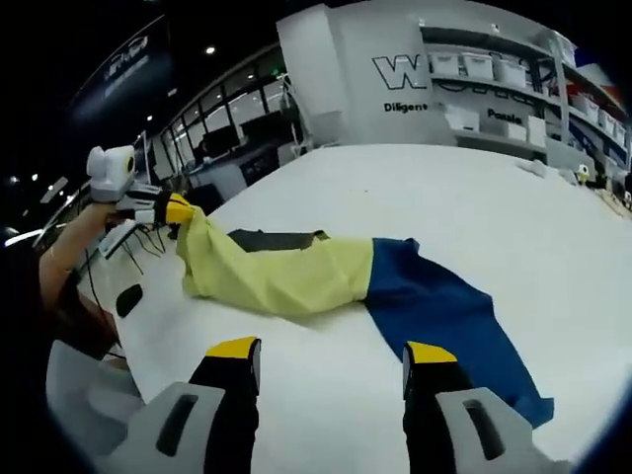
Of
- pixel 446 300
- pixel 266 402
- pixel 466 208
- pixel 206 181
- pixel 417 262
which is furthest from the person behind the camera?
pixel 206 181

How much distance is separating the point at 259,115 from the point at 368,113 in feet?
7.12

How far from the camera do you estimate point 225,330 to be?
236 millimetres

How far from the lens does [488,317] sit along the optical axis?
0.17m

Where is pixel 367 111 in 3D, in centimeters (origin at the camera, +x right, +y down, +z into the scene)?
(50.2, -168.8, 215.2)

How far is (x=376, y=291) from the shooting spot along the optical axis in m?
0.22

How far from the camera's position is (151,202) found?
215mm

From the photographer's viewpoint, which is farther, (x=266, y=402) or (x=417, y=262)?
(x=417, y=262)

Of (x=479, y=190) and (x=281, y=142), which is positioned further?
(x=281, y=142)

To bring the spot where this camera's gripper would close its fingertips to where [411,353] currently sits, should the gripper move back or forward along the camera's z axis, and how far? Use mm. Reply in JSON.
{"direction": "back", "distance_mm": 39}

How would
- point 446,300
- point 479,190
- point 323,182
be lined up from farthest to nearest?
point 323,182, point 479,190, point 446,300

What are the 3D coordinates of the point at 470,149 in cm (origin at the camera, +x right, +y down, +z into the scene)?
(65.3, -44.7, 71.1)

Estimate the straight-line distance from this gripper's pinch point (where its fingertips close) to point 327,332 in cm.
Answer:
9.4

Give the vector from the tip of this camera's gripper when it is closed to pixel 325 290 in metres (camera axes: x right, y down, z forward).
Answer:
(-0.013, -0.009, 0.094)

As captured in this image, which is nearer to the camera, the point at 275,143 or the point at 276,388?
the point at 276,388

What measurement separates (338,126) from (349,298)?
2.16 m

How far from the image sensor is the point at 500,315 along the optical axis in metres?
0.17

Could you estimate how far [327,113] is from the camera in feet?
6.29

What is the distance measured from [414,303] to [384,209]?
0.23m

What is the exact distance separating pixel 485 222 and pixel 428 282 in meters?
0.20

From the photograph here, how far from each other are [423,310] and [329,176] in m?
0.53

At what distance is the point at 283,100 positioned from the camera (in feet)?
6.78

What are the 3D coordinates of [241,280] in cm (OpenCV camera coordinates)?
(-11.1, 4.4, 25.3)

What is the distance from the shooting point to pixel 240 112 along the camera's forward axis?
3225mm

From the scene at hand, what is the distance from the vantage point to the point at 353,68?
6.000ft

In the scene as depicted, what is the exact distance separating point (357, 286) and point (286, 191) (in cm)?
45.4

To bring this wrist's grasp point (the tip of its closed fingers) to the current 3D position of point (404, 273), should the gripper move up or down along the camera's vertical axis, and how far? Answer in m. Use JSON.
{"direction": "up", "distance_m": 0.025}
